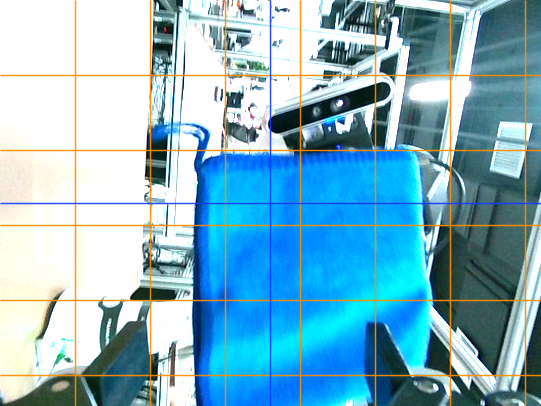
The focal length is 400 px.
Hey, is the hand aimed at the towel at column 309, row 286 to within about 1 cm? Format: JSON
{"result": false}

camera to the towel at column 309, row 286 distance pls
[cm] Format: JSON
{"result_cm": 19.3}

